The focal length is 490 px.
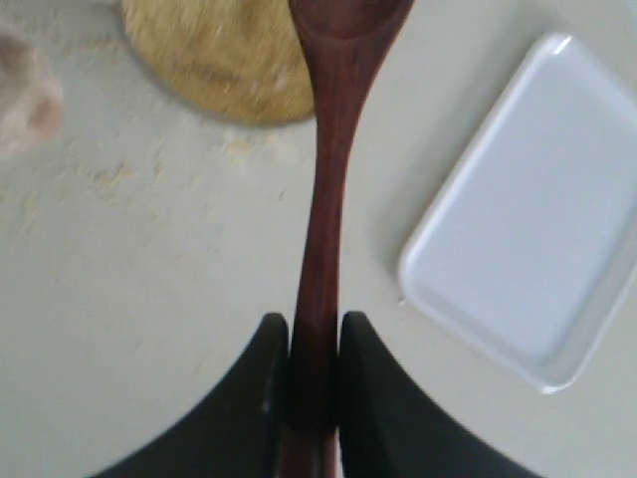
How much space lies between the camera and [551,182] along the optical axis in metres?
0.40

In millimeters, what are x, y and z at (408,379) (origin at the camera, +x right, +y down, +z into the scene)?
(16, 29, 87)

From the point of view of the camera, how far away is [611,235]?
0.42 m

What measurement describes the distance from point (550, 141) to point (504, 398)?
0.21 metres

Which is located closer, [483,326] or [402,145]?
[402,145]

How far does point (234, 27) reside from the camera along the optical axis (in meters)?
0.28

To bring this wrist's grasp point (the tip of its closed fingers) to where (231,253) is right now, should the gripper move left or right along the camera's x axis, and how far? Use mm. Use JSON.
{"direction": "left", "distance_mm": 55}

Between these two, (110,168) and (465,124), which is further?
(465,124)

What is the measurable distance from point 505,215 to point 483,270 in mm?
47

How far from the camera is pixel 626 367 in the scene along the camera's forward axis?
437 mm

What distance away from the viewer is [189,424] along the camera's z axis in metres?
0.07

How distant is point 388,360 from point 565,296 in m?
0.37

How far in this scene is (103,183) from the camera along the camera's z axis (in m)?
0.29

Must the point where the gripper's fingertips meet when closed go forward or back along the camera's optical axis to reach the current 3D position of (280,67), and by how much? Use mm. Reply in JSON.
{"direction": "forward", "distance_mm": 157}

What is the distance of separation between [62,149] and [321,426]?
24.9 centimetres

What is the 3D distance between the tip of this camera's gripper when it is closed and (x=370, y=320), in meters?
0.24

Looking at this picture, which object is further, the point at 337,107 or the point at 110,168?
the point at 110,168

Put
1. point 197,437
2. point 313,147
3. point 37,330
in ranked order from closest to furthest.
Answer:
point 197,437 → point 37,330 → point 313,147

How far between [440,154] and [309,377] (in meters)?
0.29

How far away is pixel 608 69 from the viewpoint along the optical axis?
40.7 centimetres

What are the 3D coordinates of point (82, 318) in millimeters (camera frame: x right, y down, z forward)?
(-139, 59, 295)

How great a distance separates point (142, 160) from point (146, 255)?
0.06 meters

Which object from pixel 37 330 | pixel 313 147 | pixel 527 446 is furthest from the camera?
pixel 527 446

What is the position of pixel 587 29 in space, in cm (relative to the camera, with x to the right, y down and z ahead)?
(22.5, -15.7, 40.9)

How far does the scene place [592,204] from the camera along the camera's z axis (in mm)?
415

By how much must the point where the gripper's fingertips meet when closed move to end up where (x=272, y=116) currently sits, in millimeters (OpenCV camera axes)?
(-24, -89, 152)

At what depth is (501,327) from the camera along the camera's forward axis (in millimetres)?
391
